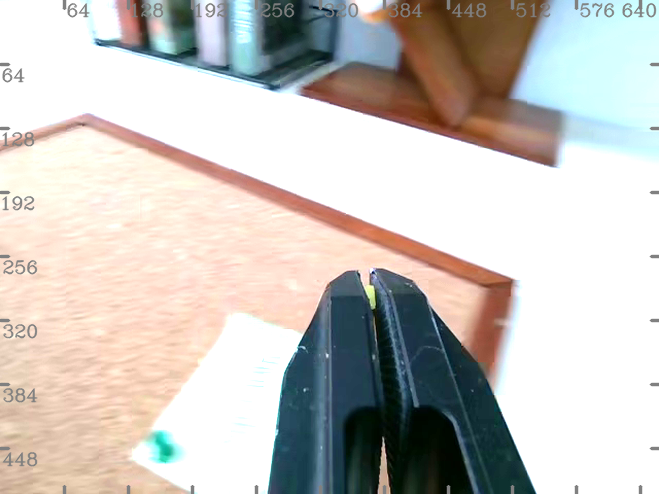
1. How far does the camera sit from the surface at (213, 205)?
27.8 cm
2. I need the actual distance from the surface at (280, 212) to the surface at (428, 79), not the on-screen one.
23.6 cm
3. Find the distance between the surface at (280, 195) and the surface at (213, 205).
4.8 cm
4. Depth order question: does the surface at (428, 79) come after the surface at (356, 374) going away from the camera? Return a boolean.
true
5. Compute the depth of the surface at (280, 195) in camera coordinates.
29.3 cm
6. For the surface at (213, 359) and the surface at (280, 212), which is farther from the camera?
the surface at (280, 212)
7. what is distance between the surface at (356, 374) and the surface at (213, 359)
13.8 cm
